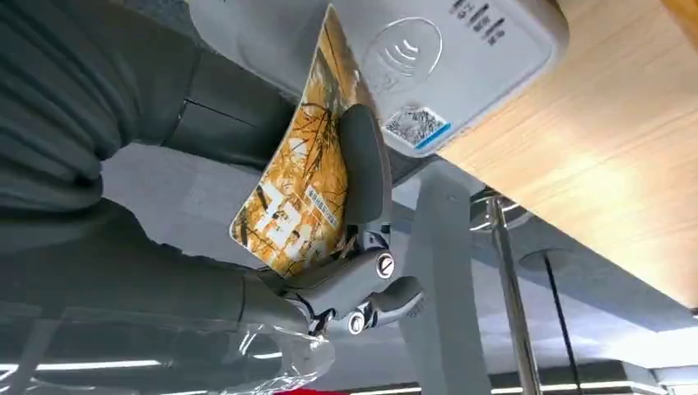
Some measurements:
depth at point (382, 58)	133 millimeters
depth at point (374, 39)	128 millimeters
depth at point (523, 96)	181 millimeters
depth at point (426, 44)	126 millimeters
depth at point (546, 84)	174 millimeters
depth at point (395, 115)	152 millimeters
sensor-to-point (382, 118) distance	154 millimeters
